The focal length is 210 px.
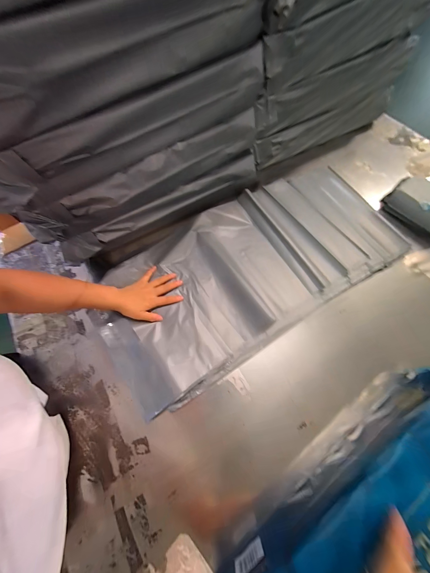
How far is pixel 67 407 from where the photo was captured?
0.465 metres

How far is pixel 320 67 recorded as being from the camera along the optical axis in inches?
21.06

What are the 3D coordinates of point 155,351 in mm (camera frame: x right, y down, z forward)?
(-136, 147, 491)

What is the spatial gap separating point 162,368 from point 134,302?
16.1cm

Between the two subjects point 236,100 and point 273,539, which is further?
point 236,100

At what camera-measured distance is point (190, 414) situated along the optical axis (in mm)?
658

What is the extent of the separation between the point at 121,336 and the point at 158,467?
0.380 m

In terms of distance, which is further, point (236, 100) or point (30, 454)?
point (236, 100)

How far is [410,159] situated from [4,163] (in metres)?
1.070

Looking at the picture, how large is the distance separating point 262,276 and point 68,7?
528mm

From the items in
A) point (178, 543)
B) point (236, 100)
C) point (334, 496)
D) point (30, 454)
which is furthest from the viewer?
point (236, 100)

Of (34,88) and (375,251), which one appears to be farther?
(375,251)

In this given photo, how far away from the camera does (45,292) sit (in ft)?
1.257

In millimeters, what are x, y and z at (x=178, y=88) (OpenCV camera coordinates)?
(-66, -353, 384)

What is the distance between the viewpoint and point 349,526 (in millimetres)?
294

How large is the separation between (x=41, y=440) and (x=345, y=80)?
0.992m

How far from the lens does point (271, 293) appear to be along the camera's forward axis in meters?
0.549

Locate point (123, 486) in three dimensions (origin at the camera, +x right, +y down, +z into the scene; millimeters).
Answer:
(-175, 381, 410)

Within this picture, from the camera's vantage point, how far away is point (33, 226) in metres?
0.424

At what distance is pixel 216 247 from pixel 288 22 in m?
0.458

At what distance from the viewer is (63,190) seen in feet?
1.334

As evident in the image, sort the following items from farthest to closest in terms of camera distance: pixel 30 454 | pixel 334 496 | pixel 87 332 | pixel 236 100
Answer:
pixel 87 332, pixel 236 100, pixel 334 496, pixel 30 454

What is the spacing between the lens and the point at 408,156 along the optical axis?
71.9 centimetres
